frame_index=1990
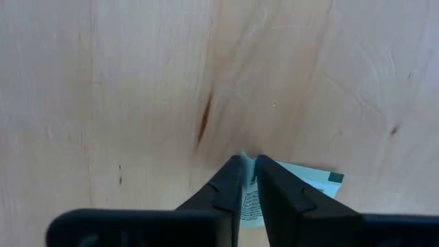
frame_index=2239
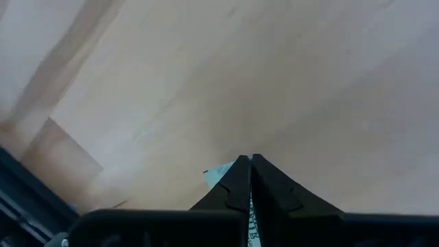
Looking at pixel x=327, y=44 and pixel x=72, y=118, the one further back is pixel x=72, y=118.
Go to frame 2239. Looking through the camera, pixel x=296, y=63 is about 3.8 inches away.
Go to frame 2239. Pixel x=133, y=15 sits 4.1 inches from the camera.
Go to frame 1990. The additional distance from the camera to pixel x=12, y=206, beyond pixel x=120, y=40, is 1.0 inches.
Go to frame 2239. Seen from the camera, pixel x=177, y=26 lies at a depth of 4.0 inches.
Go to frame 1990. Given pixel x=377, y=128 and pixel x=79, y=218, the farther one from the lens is pixel x=377, y=128.
